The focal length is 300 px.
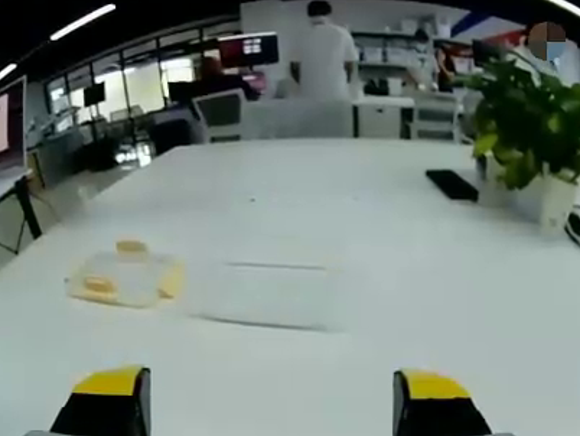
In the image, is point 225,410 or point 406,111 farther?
point 406,111

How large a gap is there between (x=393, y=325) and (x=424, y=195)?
1.276 ft

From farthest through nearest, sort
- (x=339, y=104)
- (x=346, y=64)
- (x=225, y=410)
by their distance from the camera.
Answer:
(x=346, y=64), (x=339, y=104), (x=225, y=410)

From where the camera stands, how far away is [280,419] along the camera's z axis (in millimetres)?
209

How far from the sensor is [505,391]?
0.197 meters

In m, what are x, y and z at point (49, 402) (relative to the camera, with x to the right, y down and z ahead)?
(-0.241, 0.183, 0.194)

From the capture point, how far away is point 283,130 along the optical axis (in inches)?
47.17

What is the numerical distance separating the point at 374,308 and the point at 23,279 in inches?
22.94

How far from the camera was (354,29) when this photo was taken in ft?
15.787

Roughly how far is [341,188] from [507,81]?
0.429 metres

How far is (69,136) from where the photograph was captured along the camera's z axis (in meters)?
4.139

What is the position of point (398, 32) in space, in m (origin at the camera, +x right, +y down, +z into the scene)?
(2.060, -3.442, 4.655)

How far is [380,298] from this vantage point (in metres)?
0.337

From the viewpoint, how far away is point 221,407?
218 mm

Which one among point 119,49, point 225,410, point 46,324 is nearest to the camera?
point 225,410

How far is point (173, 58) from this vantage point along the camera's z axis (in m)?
4.935

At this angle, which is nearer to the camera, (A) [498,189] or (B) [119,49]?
(A) [498,189]

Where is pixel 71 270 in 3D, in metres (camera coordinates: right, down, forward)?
(-0.368, 0.084, 0.415)

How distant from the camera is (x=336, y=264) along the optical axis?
40.2cm

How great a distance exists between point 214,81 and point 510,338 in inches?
98.32

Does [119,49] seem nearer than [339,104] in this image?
No

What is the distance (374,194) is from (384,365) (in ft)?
1.373

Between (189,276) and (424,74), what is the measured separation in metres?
4.674
